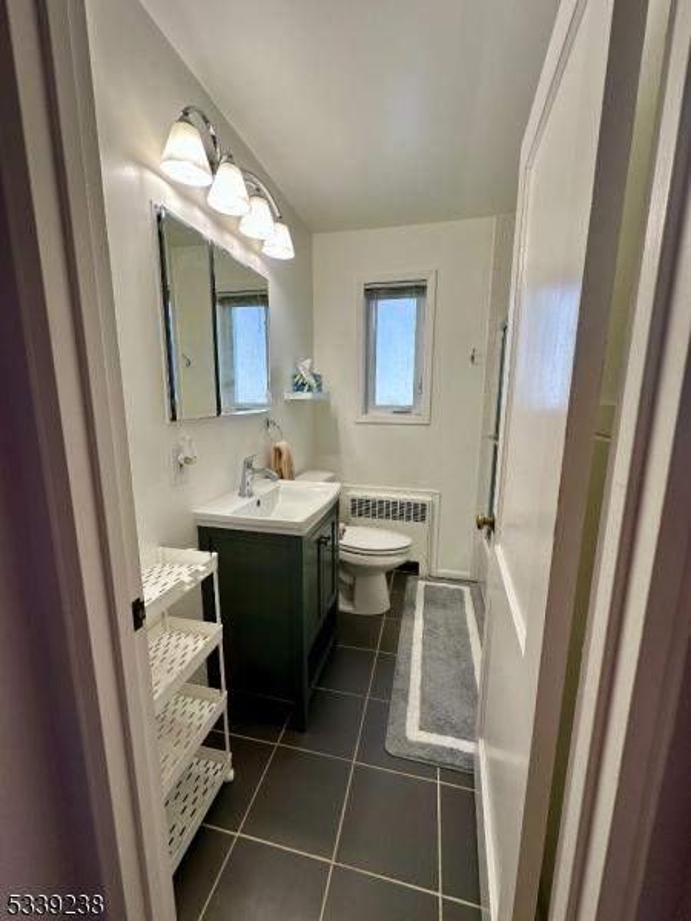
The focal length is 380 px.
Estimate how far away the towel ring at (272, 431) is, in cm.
210.4
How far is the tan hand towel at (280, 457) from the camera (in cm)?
207.6
